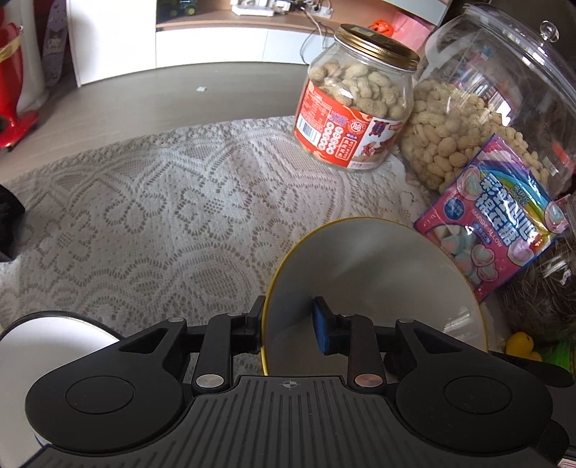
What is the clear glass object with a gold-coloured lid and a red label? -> It is a jar of nuts.
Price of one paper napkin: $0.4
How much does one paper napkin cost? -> One paper napkin costs $0.4.
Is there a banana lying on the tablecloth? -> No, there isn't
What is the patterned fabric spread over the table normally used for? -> Covering and protecting a table
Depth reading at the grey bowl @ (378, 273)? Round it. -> About 17 cm.
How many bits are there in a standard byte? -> Eight bits
